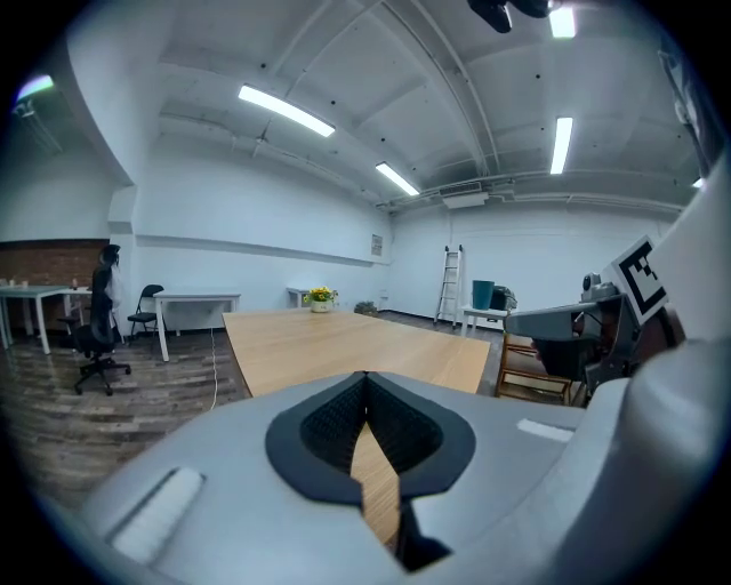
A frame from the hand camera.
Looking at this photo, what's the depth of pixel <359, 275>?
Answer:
14.2 feet
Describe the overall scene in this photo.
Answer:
A wide fisheye view shows a large room with pale walls, a dark wood-look floor and long ceiling lights. A gripper with black fingers is in the foreground, facing a light wooden table with a pot of yellow flowers on it. Chairs, white tables and a ladder stand around the room, and some equipment is on the right.
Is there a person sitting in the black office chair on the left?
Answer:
No, nobody is sitting in that chair.
